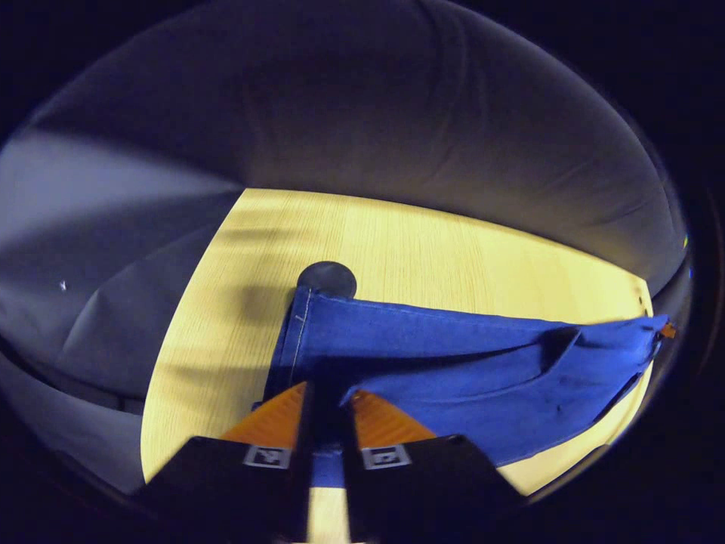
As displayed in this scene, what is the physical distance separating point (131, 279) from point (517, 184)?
0.500 meters

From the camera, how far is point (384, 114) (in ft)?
0.519

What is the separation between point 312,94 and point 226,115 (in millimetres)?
86

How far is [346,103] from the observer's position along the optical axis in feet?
0.485

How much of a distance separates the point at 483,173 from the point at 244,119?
0.796 feet

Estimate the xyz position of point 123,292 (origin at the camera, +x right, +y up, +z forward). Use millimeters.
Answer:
(-329, -32, 212)

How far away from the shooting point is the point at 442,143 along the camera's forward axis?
0.603 feet

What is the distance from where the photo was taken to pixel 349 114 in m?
0.162

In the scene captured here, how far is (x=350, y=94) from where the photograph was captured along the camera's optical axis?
136mm

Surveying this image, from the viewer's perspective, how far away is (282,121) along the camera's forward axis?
170 millimetres

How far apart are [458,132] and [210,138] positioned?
0.782 feet

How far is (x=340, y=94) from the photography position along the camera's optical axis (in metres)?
0.138

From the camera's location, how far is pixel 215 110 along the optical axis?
14.0cm

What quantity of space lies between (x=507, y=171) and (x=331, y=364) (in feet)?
0.852

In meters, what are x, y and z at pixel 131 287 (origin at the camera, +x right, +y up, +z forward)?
(-0.317, -0.023, 0.219)

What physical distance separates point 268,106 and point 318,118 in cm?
4.5

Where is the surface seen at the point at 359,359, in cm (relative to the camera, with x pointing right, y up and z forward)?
(-0.1, -6.5, 15.0)

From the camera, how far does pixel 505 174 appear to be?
204mm
